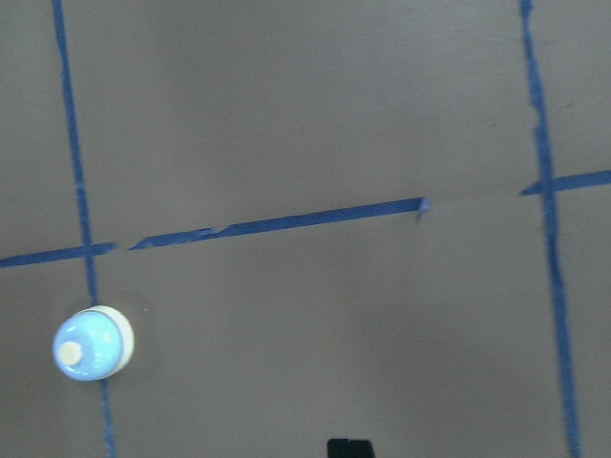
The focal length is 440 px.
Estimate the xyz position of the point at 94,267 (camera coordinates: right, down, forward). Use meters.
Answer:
(-0.196, 0.037, 0.409)

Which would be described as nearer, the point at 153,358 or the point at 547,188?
the point at 547,188

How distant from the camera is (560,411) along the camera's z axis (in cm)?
33.9

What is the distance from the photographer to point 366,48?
1.183 feet

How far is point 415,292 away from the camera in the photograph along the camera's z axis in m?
0.357

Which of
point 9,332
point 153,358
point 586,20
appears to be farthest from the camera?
point 9,332

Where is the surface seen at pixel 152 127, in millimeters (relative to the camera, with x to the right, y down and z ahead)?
(-139, -90, 396)

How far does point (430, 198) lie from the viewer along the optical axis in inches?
13.93

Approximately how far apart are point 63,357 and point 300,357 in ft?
0.647

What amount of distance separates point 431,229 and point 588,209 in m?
0.115

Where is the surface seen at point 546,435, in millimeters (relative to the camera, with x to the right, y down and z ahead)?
(186, 162, 341)

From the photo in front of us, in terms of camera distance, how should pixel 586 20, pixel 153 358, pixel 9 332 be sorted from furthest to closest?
pixel 9 332, pixel 153 358, pixel 586 20

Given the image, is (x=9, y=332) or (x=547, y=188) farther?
(x=9, y=332)

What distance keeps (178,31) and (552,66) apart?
12.20 inches

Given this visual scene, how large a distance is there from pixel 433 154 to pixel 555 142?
3.53 inches

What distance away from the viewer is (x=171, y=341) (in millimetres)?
397

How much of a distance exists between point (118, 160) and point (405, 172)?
0.840ft

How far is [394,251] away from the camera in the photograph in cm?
36.0

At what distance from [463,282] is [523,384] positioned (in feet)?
0.296

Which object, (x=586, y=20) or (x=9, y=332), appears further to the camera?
(x=9, y=332)

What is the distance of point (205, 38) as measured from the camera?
386 millimetres

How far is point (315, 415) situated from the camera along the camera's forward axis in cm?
37.5

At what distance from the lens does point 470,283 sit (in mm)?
350
